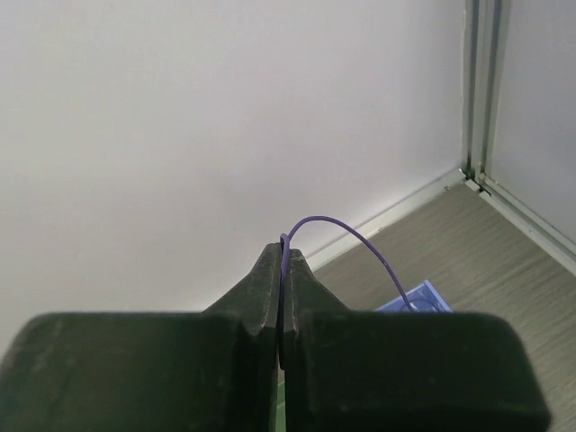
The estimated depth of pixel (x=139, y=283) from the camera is 46.4 centimeters.
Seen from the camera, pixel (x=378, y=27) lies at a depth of 35.3 centimeters.
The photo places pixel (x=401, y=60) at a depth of 38.9 centimeters.
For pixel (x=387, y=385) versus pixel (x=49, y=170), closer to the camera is pixel (x=387, y=385).
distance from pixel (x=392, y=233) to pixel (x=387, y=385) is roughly 50.6 centimeters
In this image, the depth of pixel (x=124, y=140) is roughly 33.2 centimeters.
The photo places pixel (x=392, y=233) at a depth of 51.6 centimeters.
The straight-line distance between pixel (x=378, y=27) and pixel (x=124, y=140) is 27.4 centimeters.
